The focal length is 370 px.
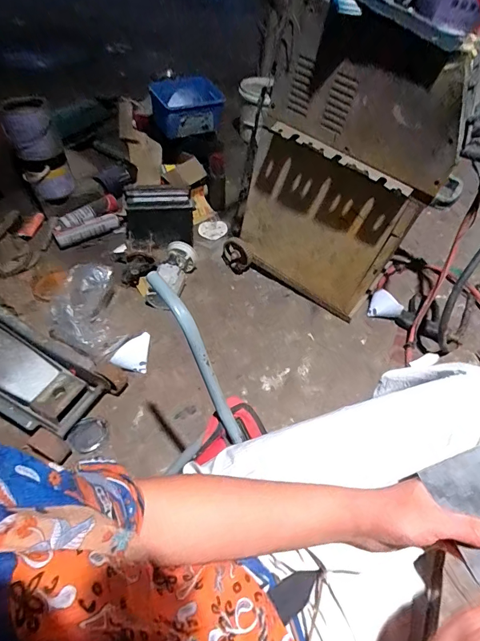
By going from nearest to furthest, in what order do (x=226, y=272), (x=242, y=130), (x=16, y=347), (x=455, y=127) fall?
(x=455, y=127), (x=16, y=347), (x=226, y=272), (x=242, y=130)

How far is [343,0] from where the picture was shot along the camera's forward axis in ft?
2.203

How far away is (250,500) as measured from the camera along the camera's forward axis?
1.164ft

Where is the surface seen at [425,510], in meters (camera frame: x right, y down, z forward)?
(0.161, 0.165, 0.321)

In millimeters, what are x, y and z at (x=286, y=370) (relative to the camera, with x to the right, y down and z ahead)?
(138, 149, 1101)

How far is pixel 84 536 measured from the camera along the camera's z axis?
0.264m

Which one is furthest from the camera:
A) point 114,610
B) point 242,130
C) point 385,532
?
point 242,130

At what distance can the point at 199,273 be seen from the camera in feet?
4.453

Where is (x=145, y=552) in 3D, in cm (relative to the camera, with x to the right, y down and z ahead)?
(-8.4, 20.7, 33.1)

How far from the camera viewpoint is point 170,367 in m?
1.095

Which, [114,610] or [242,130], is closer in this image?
[114,610]

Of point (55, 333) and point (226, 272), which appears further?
point (226, 272)

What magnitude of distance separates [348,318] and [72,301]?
878 millimetres

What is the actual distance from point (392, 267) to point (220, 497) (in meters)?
1.269

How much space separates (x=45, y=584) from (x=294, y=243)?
110.3 cm

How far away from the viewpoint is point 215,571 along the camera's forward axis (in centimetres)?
33.7

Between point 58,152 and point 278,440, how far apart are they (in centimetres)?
142.7

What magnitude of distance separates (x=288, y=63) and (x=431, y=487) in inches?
35.40

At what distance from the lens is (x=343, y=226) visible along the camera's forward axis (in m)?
1.050

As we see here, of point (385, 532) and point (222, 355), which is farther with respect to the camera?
point (222, 355)

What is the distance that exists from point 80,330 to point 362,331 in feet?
2.883

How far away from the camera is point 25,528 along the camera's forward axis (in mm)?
231

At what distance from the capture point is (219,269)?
1.354m
